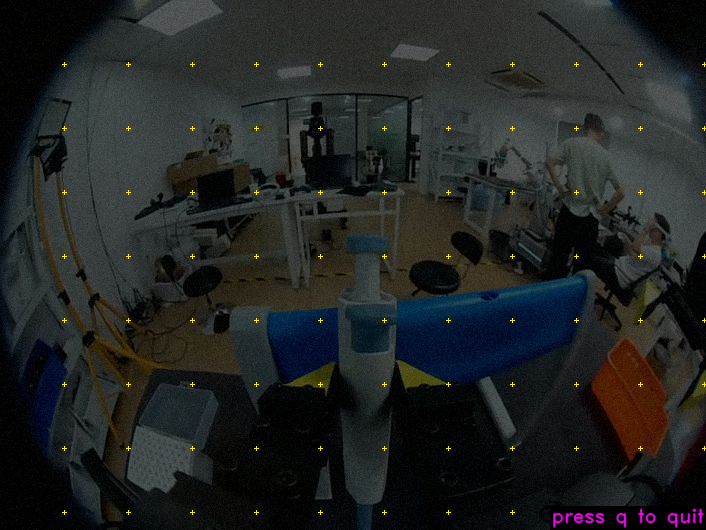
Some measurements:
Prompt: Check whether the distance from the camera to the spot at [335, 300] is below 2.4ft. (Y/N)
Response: N

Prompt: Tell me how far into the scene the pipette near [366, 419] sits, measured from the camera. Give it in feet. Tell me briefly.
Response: 0.3ft from the camera.

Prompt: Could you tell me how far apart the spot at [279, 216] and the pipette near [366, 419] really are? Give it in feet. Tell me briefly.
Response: Around 12.1ft, point to point.

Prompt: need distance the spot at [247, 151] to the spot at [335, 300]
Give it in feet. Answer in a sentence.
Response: I'd say 16.0ft.

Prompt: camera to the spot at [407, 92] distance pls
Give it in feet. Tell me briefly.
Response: Depth: 14.0ft.

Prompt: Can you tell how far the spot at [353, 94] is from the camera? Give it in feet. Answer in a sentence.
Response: The depth is 13.9ft.

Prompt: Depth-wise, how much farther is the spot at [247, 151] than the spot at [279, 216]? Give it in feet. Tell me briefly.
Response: Around 3.6ft deeper.

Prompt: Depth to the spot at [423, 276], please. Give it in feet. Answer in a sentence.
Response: I'd estimate 4.4ft.

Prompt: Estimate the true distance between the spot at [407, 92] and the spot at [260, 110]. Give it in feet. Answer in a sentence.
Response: I'd say 11.5ft.

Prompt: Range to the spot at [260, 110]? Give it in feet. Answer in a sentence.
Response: I'd estimate 13.3ft.

